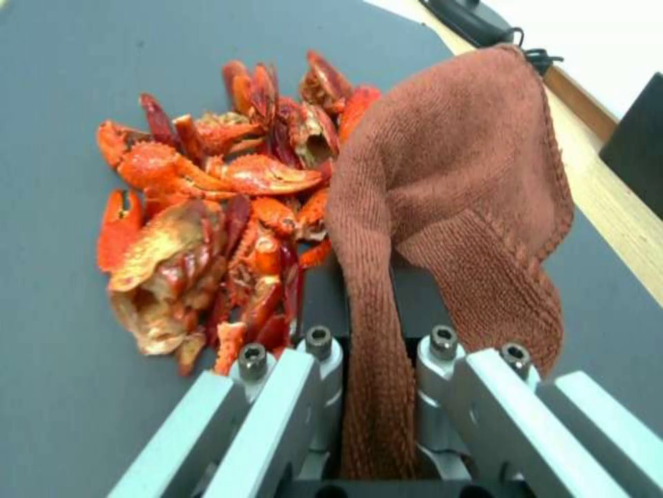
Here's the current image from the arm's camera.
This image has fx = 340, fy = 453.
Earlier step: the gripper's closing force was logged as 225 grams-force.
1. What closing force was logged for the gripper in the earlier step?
The logged closing force was 225 grams-force.
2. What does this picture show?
It shows a gripper at a brown cloth beside a heap of red-orange shellfish shells on a dark grey surface.
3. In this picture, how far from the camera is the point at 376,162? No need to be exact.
around 0.11 m
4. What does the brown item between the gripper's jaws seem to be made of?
Soft, textured fabric
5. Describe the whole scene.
A robot gripper with pale metal jaws is holding or reaching around a rust-brown cloth on a dark grey surface. To the left of the cloth is a pile of red and orange shellfish shells and claws. Some black objects and a light wooden surface are visible at the upper right.
